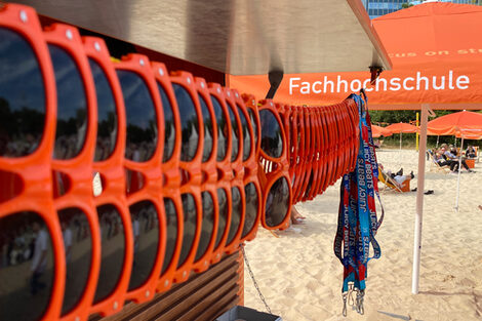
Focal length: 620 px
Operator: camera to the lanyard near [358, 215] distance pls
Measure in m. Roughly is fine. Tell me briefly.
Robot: Depth: 1.4 metres.
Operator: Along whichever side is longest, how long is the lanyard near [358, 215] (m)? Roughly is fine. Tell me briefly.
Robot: It measures roughly 0.5 metres.
